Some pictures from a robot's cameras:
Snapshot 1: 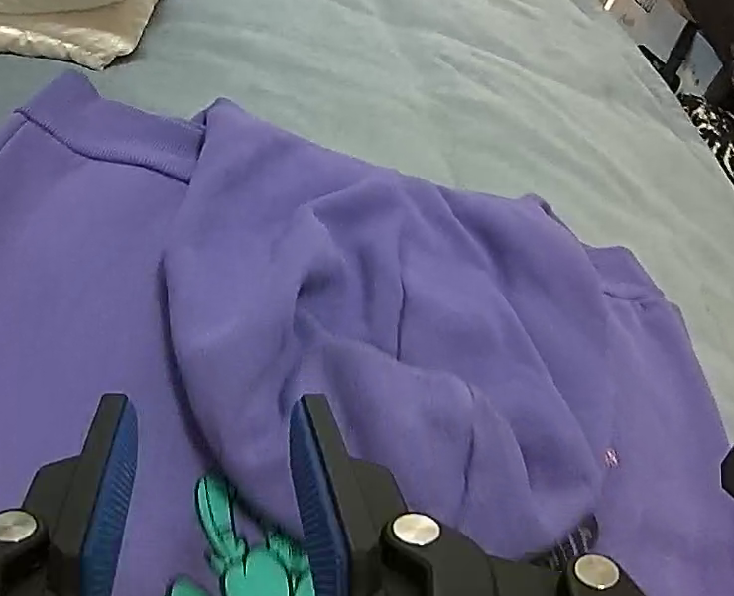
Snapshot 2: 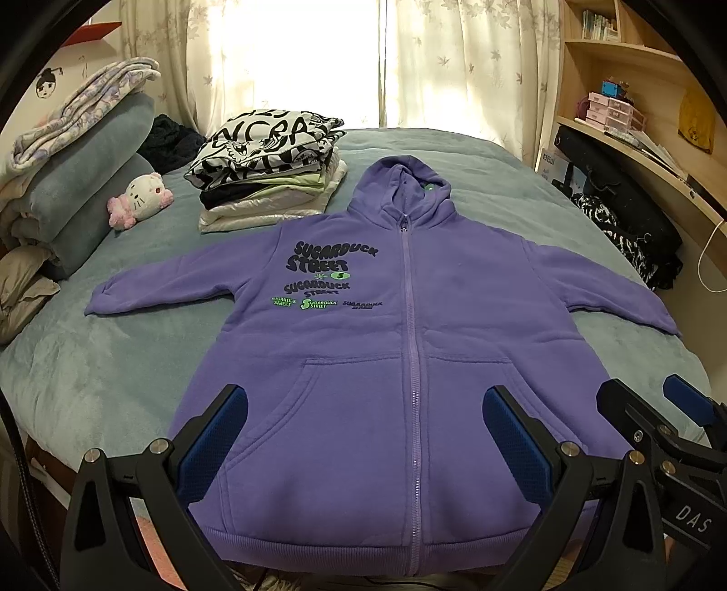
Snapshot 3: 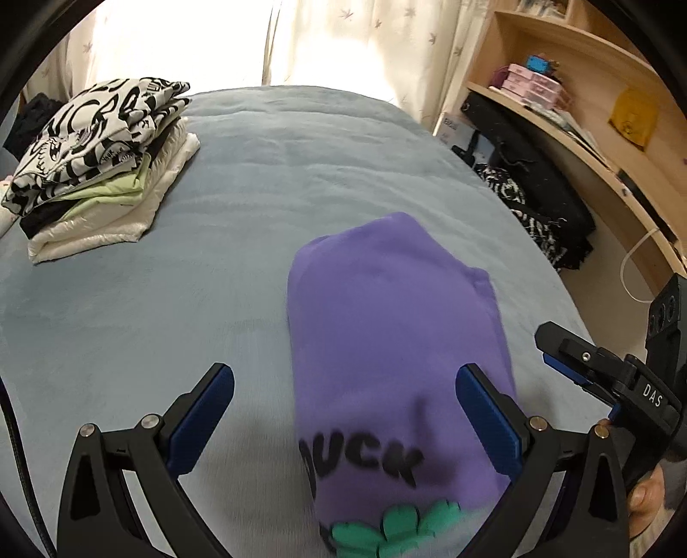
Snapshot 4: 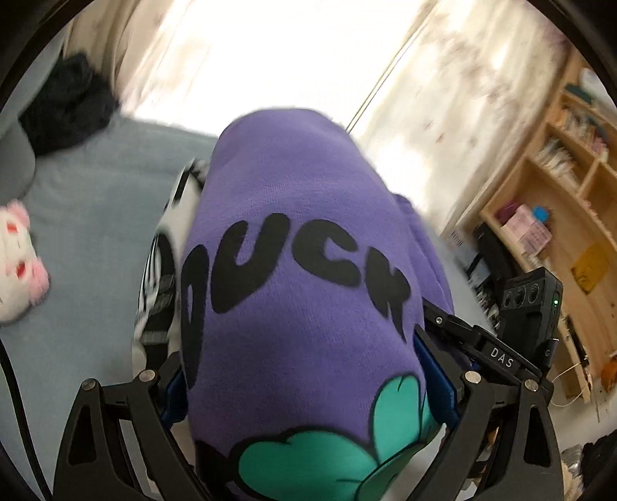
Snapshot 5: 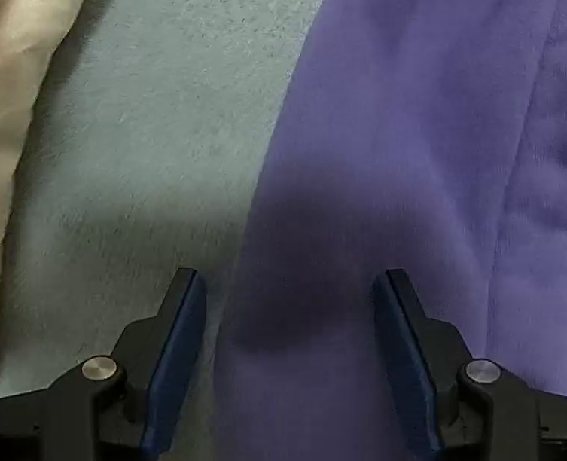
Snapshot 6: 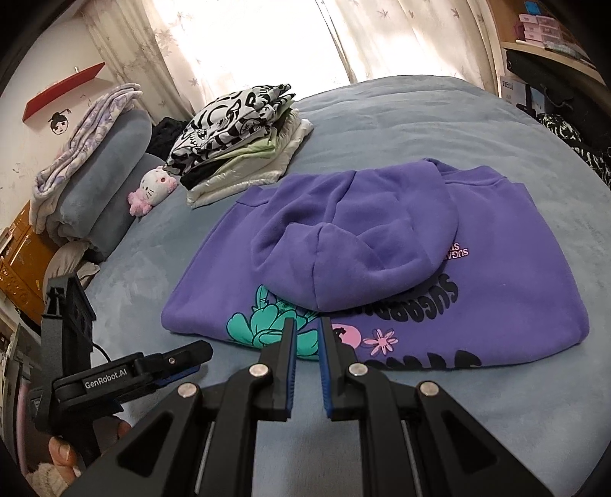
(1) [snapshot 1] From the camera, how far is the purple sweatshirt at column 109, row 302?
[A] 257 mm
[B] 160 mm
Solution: A
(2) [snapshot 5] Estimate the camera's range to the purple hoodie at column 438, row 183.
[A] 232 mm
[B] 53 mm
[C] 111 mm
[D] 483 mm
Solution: C
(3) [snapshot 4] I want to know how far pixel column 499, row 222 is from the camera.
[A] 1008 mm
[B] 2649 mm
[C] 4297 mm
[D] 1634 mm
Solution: A
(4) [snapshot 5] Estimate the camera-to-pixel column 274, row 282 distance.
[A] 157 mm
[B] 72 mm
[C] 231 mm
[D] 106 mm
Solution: D
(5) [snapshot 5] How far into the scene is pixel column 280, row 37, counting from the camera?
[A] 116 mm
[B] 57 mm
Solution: A
